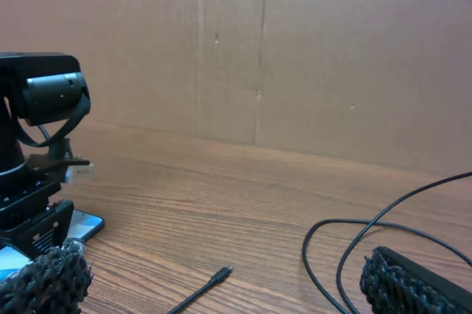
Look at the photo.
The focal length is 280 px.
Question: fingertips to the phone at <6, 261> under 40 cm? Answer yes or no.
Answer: yes

